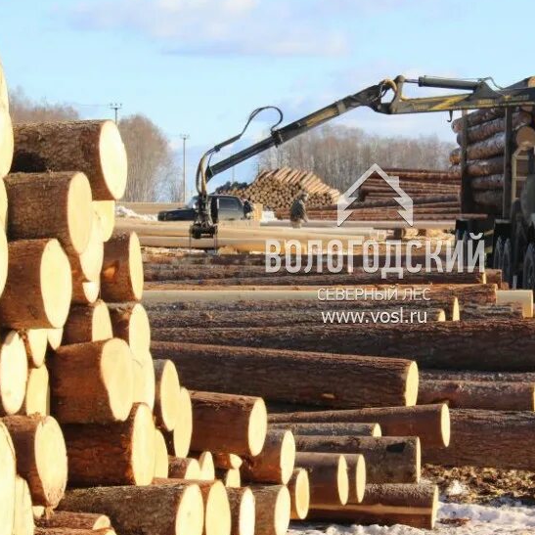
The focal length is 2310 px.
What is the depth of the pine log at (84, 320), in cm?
957.0
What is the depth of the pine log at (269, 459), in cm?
1201.6
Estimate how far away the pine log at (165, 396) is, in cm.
1068.7
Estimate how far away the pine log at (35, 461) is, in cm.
837.5
